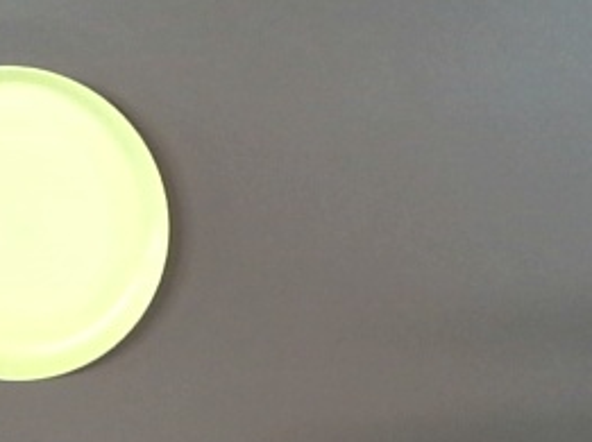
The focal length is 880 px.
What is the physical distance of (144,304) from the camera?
51.6 cm

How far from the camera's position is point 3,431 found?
52.2cm

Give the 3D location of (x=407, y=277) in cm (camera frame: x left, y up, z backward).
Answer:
(-6.5, -3.5, -54.6)

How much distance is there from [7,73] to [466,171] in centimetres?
27.4

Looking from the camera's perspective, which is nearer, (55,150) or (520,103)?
(55,150)

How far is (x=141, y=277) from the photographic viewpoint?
20.33 inches

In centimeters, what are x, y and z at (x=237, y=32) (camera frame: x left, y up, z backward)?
(3.6, 10.7, -52.1)

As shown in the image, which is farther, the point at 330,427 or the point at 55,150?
the point at 330,427

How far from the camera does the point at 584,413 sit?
56.8cm

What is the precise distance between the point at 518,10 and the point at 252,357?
253 millimetres

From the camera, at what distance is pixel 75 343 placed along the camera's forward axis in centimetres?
51.7

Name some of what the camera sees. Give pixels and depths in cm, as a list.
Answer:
- yellow plate (12, 223): 50.9 cm

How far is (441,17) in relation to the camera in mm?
536

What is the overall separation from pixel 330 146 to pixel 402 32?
7.5 cm

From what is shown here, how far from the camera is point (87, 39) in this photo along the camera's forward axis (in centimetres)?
51.0

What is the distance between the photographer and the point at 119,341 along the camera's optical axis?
51.5cm

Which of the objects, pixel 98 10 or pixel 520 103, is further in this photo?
pixel 520 103

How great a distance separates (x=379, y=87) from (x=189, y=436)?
9.43 inches
